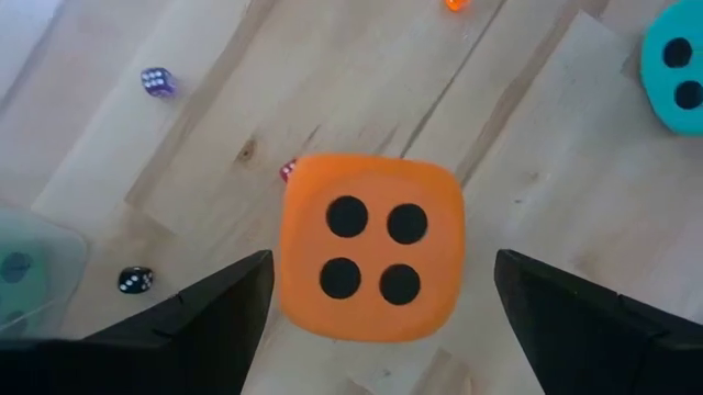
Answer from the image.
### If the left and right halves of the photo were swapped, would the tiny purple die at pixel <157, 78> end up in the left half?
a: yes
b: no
b

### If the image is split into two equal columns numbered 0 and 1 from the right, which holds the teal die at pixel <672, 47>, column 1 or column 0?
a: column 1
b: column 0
b

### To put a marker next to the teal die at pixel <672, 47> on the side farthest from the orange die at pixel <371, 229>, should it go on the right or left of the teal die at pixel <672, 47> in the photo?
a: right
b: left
a

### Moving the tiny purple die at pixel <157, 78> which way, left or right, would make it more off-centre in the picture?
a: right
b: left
b

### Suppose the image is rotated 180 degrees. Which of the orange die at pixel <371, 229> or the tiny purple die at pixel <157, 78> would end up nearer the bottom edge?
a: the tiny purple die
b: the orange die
a

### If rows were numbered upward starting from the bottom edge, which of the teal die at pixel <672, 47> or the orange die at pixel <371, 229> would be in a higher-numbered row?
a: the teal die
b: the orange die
a

